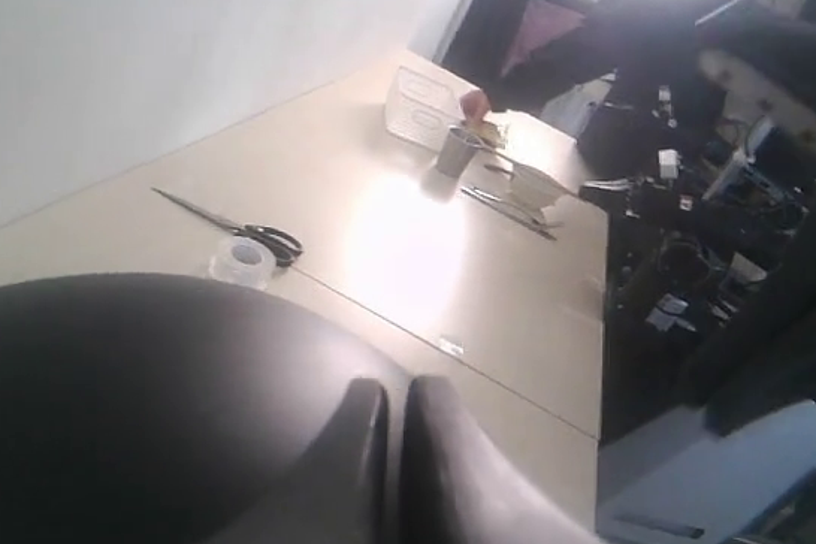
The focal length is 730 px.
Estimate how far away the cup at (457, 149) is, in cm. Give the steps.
Actual span ≈ 8.2 cm
Edge pixels: (442, 173), (469, 132)
Span in the image = √((469 − 442)² + (173 − 132)²) = 49 px
Depth = focal length × actual span / span in the image = 730 × 8.2 / 49 = 122.2 cm
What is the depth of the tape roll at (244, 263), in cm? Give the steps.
Actual span ≈ 6.0 cm
Edge pixels: (215, 255), (273, 268)
Span in the image = √((273 − 215)² + (268 − 255)²) = 59 px
Depth = focal length × actual span / span in the image = 730 × 6.0 / 59 = 74.2 cm
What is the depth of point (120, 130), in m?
0.754
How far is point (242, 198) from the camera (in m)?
0.897
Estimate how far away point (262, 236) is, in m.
0.833
